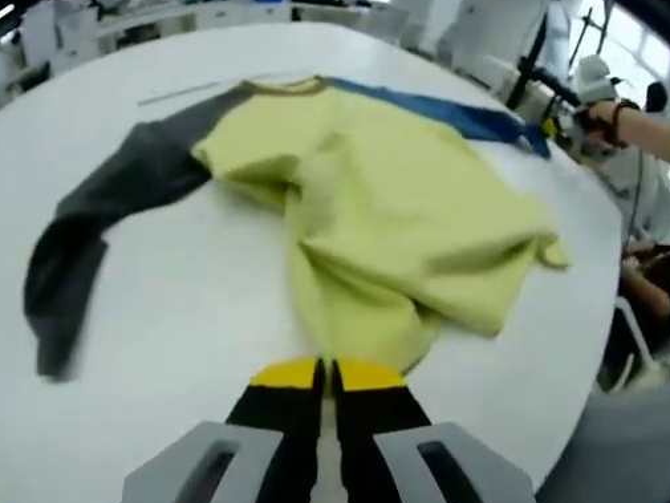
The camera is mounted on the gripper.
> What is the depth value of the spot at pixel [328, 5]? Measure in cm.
186.0
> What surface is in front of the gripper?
A white table with a rounded edge
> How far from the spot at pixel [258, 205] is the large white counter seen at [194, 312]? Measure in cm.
9.3
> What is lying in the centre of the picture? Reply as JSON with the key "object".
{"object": "long-sleeved shirt"}
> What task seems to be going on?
The gripper seems to be handling a shirt on the table, perhaps to flatten or fold it.
